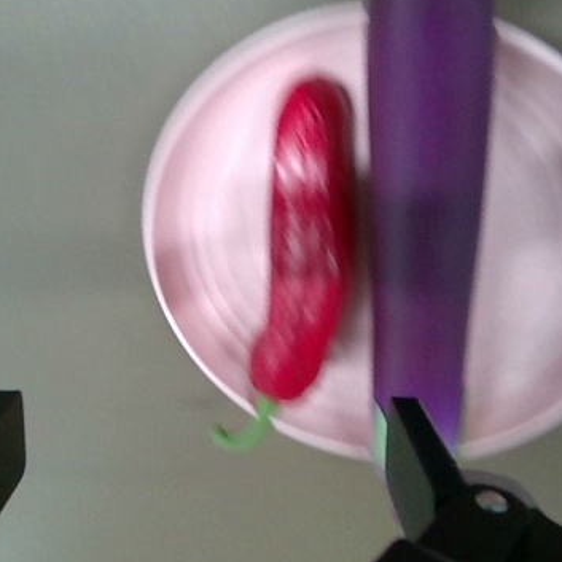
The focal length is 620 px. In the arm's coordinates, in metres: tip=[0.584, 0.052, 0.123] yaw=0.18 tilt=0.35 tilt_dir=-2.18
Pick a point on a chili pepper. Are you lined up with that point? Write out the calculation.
Chili pepper: pixel (312, 236)
Where the gripper would land: (274, 284)
Gap right in the picture ≈ 0.014 m
Gap up in the picture ≈ 0.022 m
Picture right, in the arm's axes = (cos(yaw), sin(yaw)) = (cos(0.18), sin(0.18)) = (0.984, 0.179)
Picture up, in the arm's axes = (-sin(yaw), cos(yaw)) = (-0.179, 0.984)
Move = gap right · picture right + gap up · picture up = 0.014 · (0.984, 0.179) + 0.022 · (-0.179, 0.984) = (0.010, 0.024) m
Goal = tip + move = (0.584, 0.052) + (0.010, 0.024) = (0.594, 0.076) m
Distance to move = √(0.010² + 0.024²) = 0.026 m
Lined up (within 0.02 m)? 0.026 ≥ 0.02, so no
